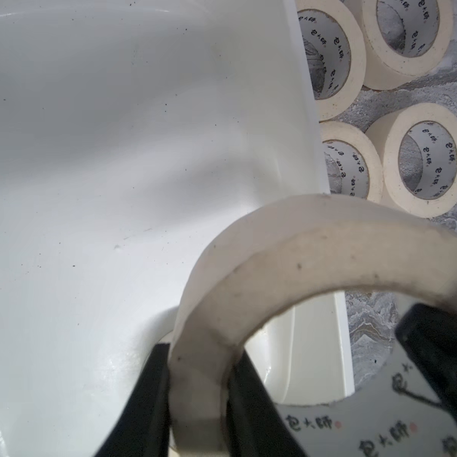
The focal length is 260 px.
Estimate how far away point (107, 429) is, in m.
0.247
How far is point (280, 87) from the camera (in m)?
0.205
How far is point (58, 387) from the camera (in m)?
0.237
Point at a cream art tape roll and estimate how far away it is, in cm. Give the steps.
Position in the image: (426, 122)
Edges: (410, 106), (435, 215)
Span in the image = sqrt((435 - 410)**2 + (215 - 106)**2) = 112 px
Physical span ~ 11.2 cm
Depth = focal length * physical span / span in the image = 260 * 11.2 / 112 = 26.0 cm
